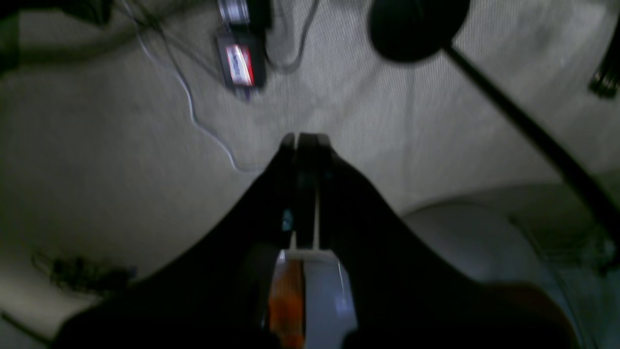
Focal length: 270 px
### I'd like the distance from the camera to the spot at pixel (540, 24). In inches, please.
9.3 inches

